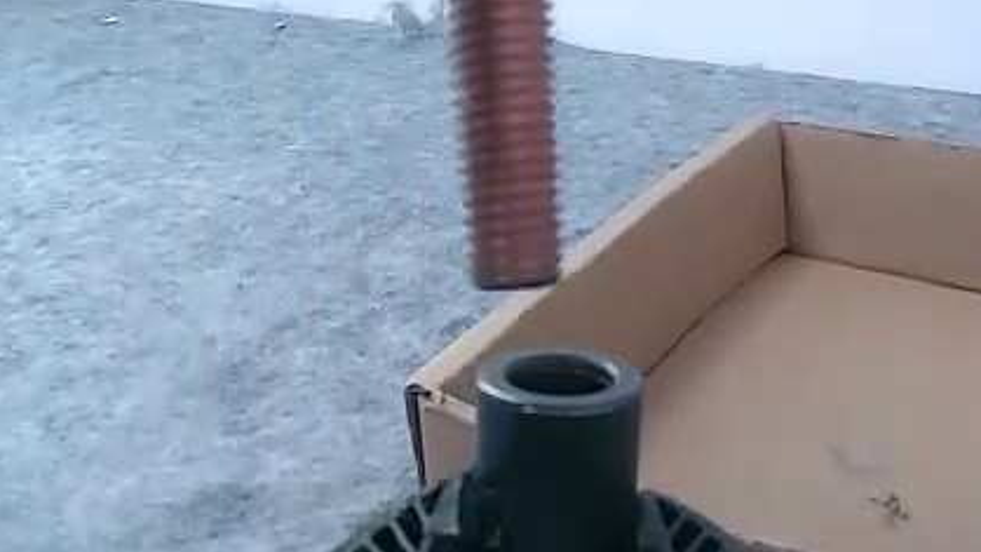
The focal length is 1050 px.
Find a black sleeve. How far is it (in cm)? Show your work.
Position in the image: (555, 492)
Opposite edges: (465, 520), (639, 522)
Span in the image = sqrt((639 - 465)**2 + (522 - 520)**2) = 174 px
Physical span ~ 1.9 cm
Depth = focal length * physical span / span in the image = 1050 * 1.9 / 174 = 11.5 cm
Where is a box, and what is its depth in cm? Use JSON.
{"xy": [946, 431], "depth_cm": 22.9}
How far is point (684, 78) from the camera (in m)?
0.452
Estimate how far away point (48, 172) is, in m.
0.396
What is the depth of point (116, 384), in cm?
26.6
